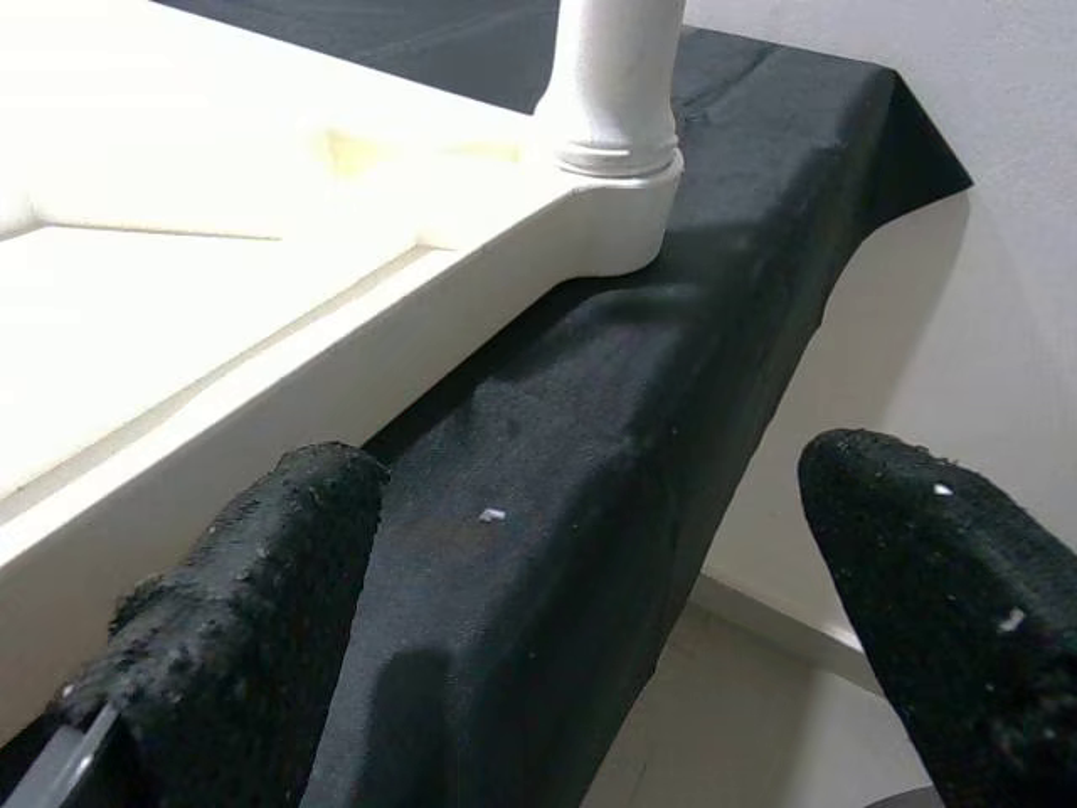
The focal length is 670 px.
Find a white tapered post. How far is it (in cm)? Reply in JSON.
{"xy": [603, 116], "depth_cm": 18.9}
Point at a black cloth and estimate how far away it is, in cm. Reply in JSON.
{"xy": [954, 588], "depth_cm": 6.8}
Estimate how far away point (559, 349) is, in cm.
20.5
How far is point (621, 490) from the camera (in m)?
0.169
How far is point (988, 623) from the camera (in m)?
0.064
